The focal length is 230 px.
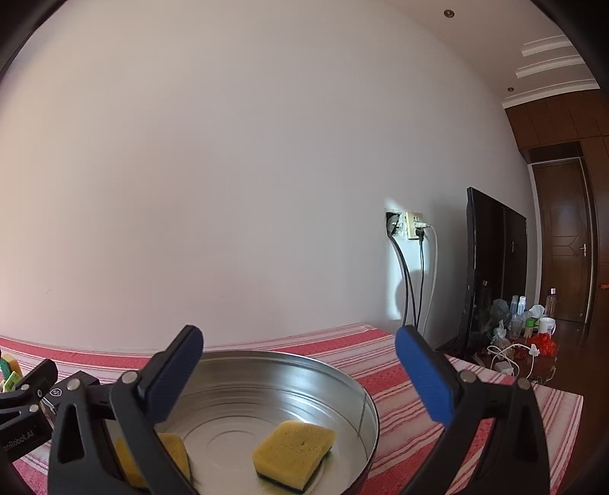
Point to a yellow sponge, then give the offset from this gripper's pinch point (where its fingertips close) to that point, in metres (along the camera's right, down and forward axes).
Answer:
(295,449), offset (-0.004, 0.118, 0.017)

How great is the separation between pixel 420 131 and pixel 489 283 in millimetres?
569

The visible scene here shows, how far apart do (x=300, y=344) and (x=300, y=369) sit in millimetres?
210

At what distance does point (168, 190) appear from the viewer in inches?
15.89

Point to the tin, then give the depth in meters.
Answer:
(353, 385), 0.206 meters

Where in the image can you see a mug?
(546,326)

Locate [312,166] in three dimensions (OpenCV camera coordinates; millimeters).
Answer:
(34, -222, 519)

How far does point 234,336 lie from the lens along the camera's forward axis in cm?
47.4

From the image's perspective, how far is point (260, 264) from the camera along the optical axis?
48.7 centimetres

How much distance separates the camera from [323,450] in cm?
14.5

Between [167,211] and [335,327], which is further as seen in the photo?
[335,327]

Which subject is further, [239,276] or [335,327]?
[335,327]

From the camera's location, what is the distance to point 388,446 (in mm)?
163

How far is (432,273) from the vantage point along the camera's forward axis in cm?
68.5

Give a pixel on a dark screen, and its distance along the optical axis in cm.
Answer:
[495,274], 58.0 cm

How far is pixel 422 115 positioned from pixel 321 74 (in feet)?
1.427

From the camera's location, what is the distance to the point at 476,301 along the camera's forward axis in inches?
20.86

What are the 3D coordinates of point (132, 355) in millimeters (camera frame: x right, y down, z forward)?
(-346, 197, 369)

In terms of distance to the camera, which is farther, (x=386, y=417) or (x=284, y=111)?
(x=284, y=111)

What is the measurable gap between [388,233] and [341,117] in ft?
1.138

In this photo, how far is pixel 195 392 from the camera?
0.805 feet
